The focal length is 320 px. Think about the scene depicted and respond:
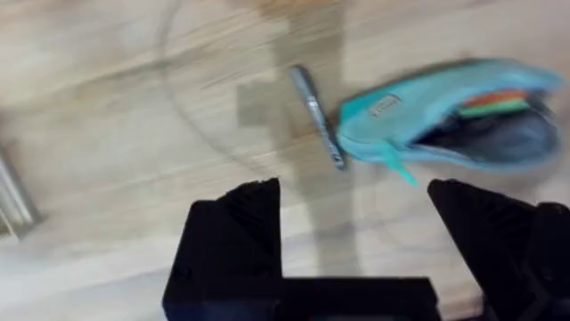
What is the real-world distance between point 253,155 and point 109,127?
0.592 feet

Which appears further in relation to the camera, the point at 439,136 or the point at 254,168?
the point at 254,168

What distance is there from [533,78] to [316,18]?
0.740ft

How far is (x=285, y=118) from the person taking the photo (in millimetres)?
404

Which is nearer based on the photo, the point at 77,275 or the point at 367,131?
the point at 367,131

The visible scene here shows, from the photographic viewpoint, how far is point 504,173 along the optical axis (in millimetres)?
435

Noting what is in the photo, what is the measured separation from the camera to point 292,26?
37.0cm

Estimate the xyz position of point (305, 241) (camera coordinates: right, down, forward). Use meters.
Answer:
(0.032, 0.111, 0.463)

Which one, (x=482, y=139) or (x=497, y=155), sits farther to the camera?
(x=482, y=139)

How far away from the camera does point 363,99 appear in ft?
1.247

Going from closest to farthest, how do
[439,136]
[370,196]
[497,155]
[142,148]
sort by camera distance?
[497,155] → [439,136] → [142,148] → [370,196]

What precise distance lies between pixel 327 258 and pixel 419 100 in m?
0.257

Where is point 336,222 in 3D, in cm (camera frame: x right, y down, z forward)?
(7.5, 8.2, 45.4)

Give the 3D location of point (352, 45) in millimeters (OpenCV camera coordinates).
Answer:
(81, -138, 378)

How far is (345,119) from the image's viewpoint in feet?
1.253

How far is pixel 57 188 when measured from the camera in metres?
0.428

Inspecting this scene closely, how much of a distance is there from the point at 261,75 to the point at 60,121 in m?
0.255

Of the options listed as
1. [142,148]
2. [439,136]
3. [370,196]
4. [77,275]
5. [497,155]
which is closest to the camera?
[497,155]

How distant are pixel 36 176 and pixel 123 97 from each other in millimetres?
164

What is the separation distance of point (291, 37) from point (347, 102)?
0.325 ft

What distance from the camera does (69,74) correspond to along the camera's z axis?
0.381 meters

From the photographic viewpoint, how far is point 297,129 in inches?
16.09

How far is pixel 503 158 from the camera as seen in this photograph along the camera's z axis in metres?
0.337
